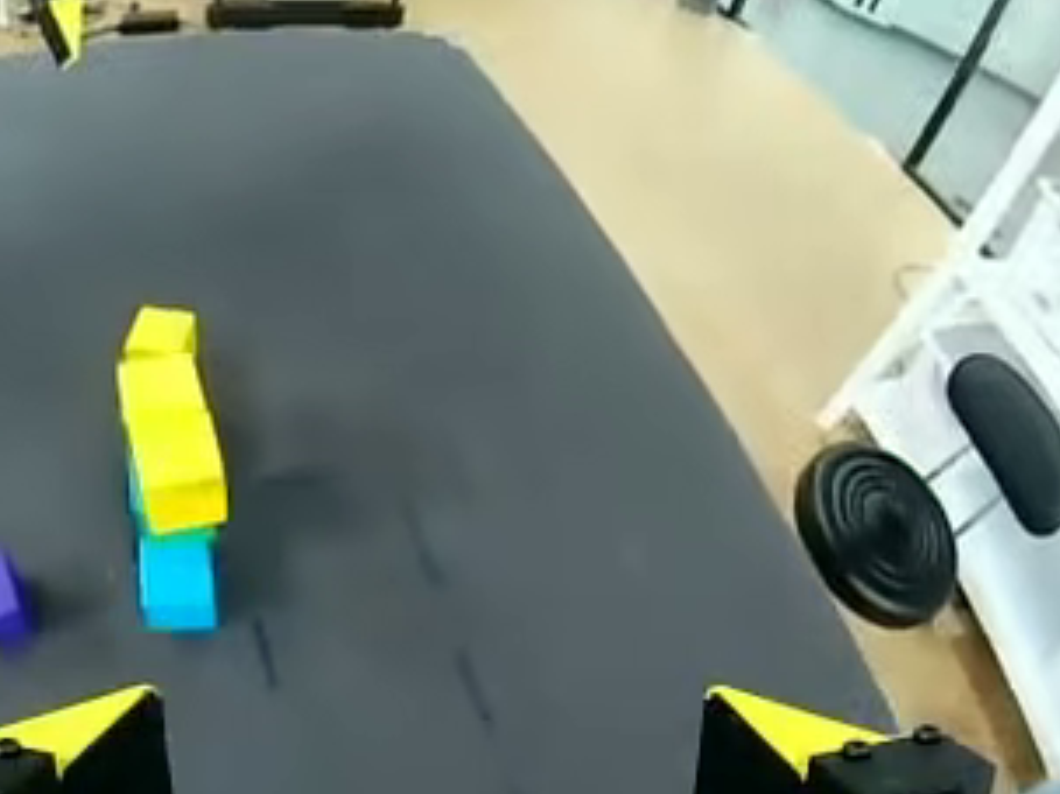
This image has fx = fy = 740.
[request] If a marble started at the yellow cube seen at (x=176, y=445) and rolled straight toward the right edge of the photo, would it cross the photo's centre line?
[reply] yes
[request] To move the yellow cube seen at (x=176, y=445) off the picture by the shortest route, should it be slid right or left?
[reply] left
